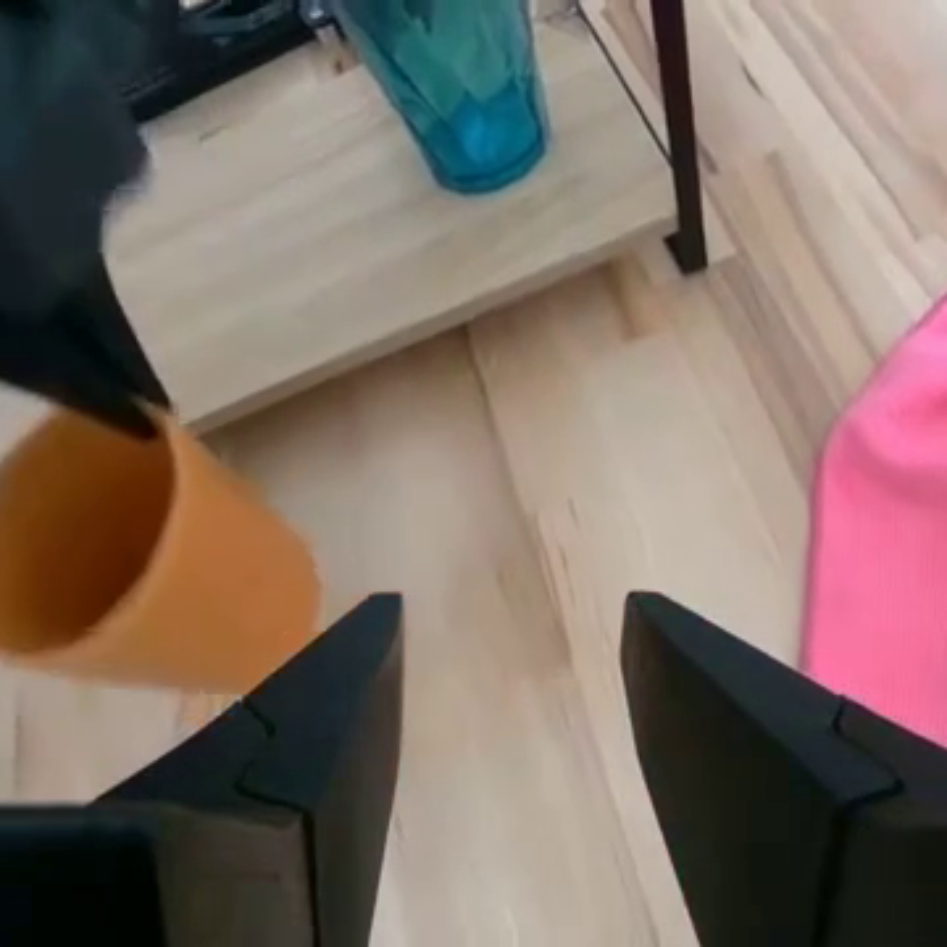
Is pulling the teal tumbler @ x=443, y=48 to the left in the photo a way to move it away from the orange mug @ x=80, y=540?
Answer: no
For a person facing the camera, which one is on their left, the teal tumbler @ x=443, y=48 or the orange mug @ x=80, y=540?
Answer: the teal tumbler
